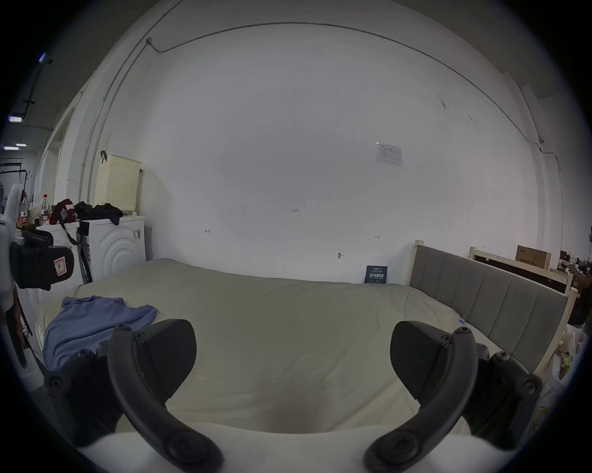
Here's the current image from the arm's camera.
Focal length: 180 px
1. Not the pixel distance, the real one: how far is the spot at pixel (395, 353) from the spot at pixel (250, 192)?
47.4 inches
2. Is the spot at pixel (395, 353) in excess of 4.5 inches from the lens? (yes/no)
No
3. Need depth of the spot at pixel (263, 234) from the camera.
46.6 inches
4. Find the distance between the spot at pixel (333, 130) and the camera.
43.0 inches
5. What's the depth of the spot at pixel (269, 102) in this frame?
42.2 inches
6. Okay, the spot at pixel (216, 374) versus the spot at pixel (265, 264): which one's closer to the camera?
The spot at pixel (216, 374)
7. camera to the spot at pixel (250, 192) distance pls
45.6 inches
